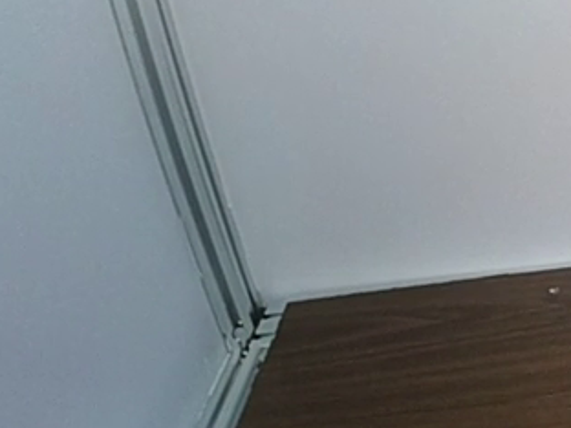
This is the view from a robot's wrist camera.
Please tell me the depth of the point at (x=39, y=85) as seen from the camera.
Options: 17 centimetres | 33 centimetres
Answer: 33 centimetres
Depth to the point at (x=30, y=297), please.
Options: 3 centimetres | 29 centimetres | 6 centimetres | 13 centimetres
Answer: 29 centimetres
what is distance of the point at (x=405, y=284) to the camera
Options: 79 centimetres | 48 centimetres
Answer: 48 centimetres
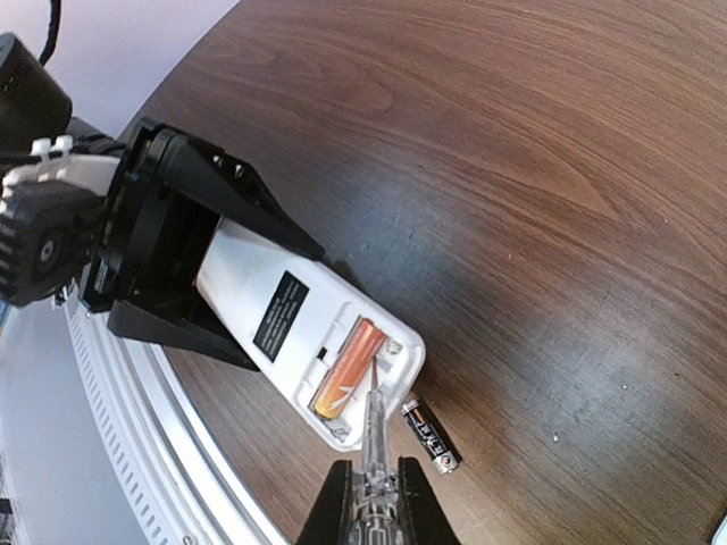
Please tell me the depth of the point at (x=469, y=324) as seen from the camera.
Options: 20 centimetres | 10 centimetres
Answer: 20 centimetres
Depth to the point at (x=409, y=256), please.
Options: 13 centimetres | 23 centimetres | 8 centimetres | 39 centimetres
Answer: 23 centimetres
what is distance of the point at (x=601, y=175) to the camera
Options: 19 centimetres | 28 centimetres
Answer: 19 centimetres
